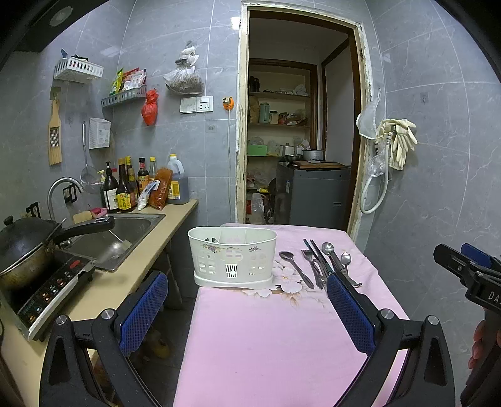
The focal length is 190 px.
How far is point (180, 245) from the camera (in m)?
1.096
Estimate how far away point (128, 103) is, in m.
0.778
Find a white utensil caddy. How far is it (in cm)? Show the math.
Pixel: (232, 256)
Edge pixels: (191, 254), (274, 258)
Size in pixels = sqrt((274 - 191)^2 + (258 - 254)^2) = 83 px
Actual size ≈ 17.5 cm
Depth = focal length * actual size / size in pixels = 190 * 17.5 / 83 = 40.1 cm
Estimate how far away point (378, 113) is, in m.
0.770
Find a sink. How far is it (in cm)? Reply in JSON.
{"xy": [115, 235], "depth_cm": 70.3}
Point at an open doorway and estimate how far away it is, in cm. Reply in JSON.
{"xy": [297, 141], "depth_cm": 207.3}
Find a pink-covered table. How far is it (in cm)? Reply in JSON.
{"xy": [266, 337], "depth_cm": 29.7}
